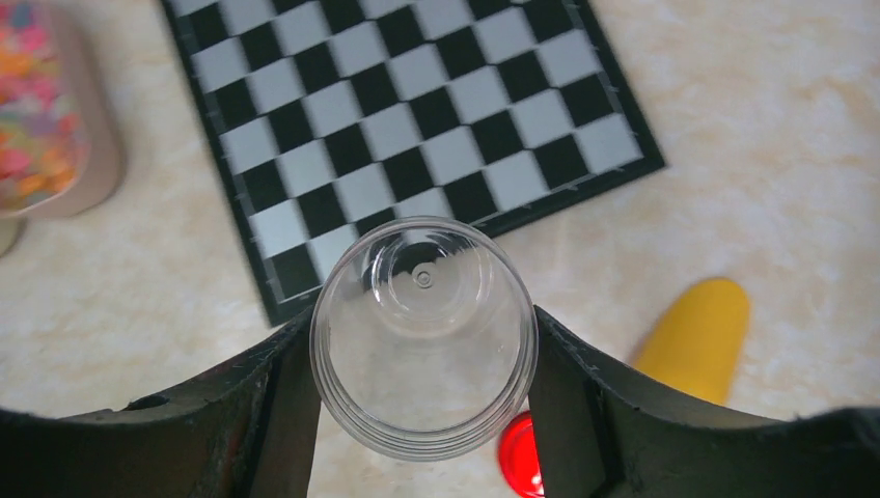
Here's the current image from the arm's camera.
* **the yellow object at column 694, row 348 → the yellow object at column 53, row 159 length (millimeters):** 509
